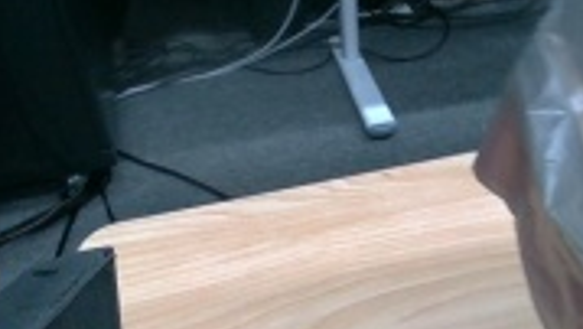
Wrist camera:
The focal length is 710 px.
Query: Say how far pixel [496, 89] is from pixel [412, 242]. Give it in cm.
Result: 144.7 cm.
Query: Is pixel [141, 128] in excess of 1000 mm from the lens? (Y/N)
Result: Y.
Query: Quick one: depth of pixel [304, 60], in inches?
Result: 78.4 in.
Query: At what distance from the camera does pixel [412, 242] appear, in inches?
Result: 16.0 in.
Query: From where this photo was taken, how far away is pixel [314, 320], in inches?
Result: 14.4 in.
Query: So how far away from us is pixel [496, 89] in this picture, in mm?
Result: 1767 mm.
